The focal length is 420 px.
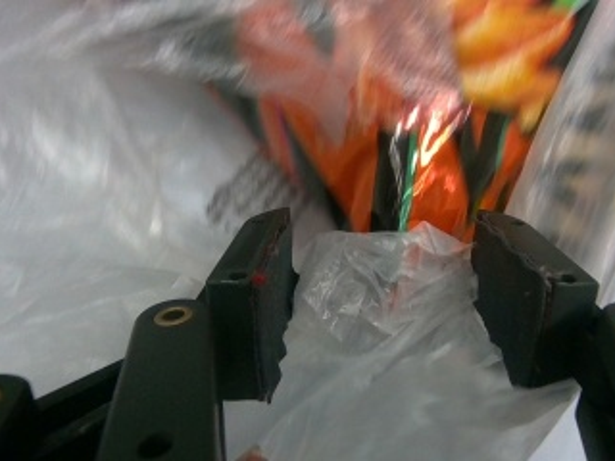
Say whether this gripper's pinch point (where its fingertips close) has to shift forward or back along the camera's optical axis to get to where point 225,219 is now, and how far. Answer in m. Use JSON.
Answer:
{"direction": "forward", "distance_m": 0.027}

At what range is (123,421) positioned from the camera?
0.164ft

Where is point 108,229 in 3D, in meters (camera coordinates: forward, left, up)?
(0.146, 0.066, 0.000)

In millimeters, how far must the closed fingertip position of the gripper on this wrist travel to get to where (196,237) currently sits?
62

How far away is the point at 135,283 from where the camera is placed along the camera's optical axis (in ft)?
0.45

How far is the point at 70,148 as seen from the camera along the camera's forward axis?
15.6cm

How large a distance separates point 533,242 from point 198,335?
0.216 ft

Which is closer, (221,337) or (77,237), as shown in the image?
(221,337)

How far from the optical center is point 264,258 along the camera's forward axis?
81 millimetres

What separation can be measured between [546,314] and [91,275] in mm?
130

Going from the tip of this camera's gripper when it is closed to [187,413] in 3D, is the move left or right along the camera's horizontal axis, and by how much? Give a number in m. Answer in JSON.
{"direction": "left", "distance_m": 0.034}

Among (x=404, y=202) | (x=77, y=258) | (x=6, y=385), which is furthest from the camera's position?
(x=77, y=258)

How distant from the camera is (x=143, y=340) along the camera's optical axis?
6.4 centimetres

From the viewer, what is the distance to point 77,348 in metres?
0.12

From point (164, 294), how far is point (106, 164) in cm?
5.9

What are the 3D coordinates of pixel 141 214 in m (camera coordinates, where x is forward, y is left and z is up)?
(0.147, 0.056, 0.006)

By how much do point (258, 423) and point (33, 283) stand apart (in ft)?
0.28

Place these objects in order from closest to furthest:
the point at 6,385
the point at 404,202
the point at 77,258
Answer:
the point at 6,385
the point at 404,202
the point at 77,258

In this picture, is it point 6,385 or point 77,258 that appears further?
point 77,258

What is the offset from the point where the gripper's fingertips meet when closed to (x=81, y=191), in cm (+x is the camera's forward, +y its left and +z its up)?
(3.9, 9.7, 2.1)

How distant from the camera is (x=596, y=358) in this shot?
0.210 ft

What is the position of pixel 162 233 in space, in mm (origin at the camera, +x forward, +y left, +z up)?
(144, 48, -1)

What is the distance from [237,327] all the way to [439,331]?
53 mm

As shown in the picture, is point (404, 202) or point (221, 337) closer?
point (221, 337)

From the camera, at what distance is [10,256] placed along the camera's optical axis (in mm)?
140

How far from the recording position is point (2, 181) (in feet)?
0.49

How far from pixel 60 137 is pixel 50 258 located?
4.5 cm
